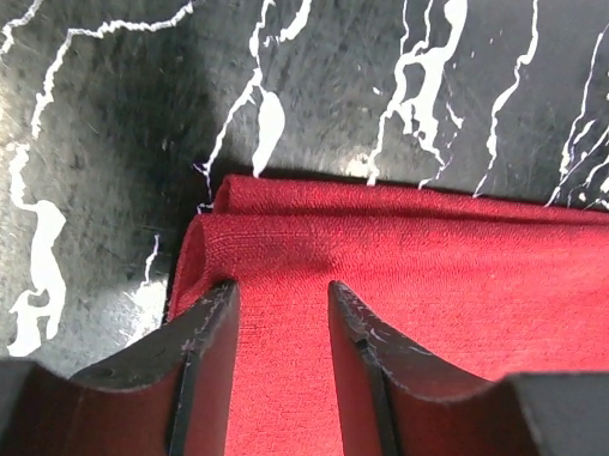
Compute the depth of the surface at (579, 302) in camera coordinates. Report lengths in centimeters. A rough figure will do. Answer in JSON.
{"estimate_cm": 24}
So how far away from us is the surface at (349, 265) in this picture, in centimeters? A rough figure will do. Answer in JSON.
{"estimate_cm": 17}
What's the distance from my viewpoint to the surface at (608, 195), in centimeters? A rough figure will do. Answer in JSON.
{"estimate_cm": 22}
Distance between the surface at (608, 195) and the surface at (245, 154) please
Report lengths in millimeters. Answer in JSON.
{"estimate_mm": 179}
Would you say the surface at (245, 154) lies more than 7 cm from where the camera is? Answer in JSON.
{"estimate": true}
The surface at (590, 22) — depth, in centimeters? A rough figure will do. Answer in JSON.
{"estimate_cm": 18}
